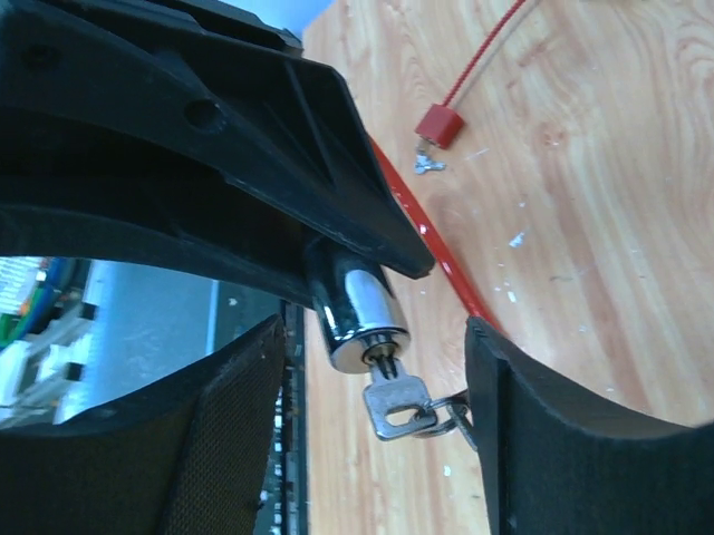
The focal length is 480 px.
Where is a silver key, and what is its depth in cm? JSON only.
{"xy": [395, 395], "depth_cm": 12.6}
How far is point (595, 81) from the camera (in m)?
0.351
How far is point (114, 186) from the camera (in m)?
0.142
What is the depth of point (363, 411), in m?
0.386
